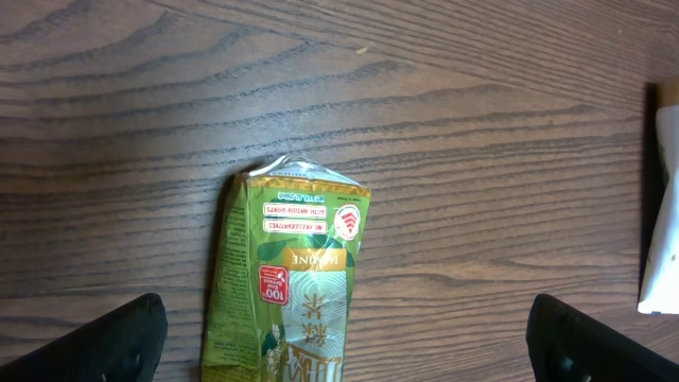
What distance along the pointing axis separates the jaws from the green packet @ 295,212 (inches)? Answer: Approx. 1.7in
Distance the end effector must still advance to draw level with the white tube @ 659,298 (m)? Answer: Approx. 0.185m
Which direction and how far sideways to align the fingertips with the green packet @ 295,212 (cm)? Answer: 1.7cm left
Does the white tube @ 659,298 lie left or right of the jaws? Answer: Right
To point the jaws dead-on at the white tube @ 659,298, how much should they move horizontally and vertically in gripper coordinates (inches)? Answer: 12.3in right and 6.7in down
